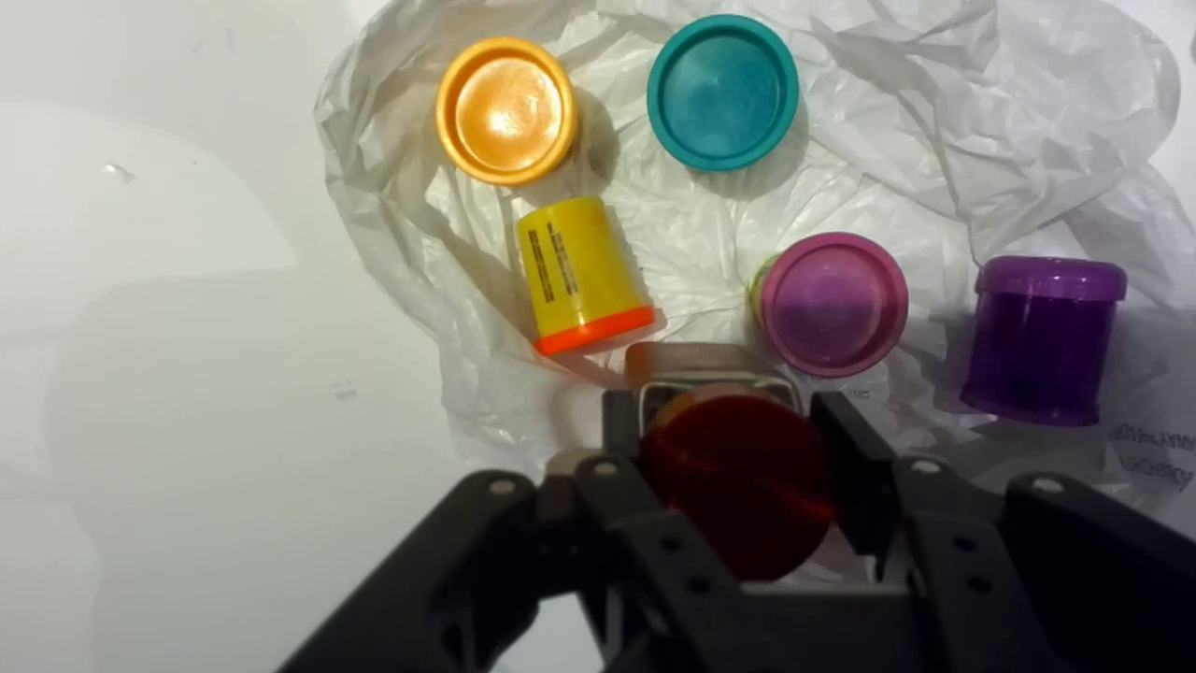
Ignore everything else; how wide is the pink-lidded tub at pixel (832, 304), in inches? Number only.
2
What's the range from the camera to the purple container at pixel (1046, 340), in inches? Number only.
10
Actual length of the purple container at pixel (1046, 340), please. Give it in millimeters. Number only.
61
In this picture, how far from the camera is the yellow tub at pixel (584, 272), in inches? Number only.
10
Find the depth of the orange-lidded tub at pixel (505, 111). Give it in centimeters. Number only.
25
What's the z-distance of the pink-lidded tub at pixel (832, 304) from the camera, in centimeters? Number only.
24
